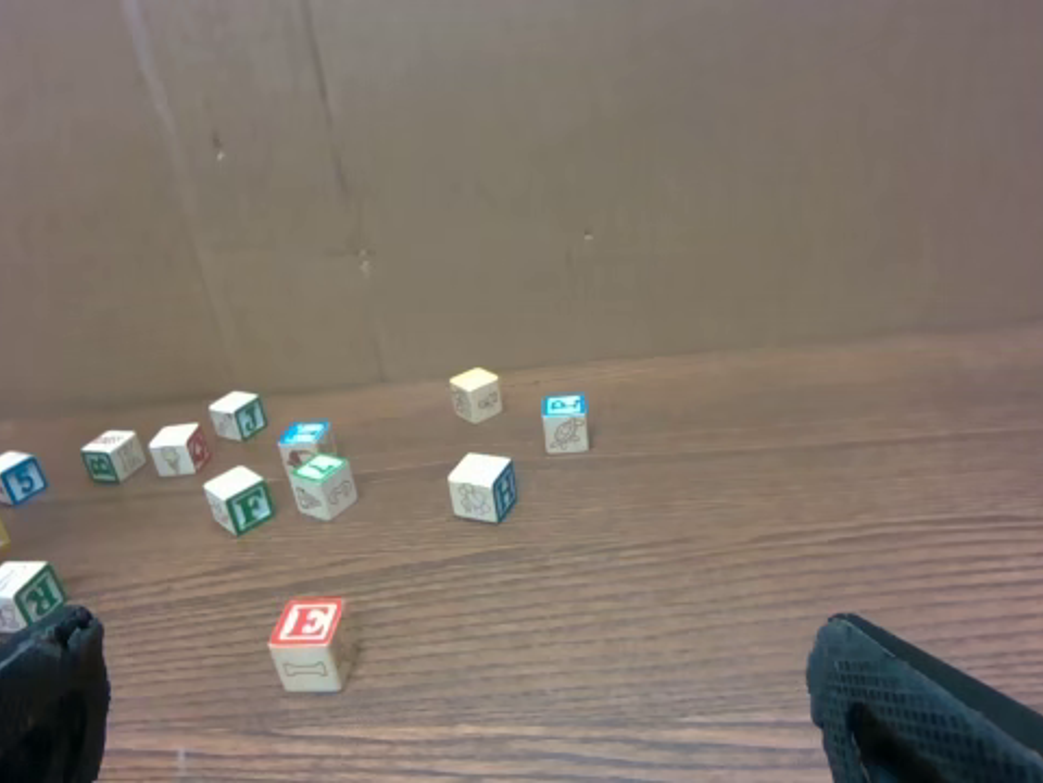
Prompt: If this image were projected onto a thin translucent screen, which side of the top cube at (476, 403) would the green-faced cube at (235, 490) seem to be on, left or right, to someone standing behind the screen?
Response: right

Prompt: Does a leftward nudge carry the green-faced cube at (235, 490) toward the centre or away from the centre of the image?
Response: away from the centre

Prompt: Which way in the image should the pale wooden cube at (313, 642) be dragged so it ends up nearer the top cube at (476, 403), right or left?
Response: right

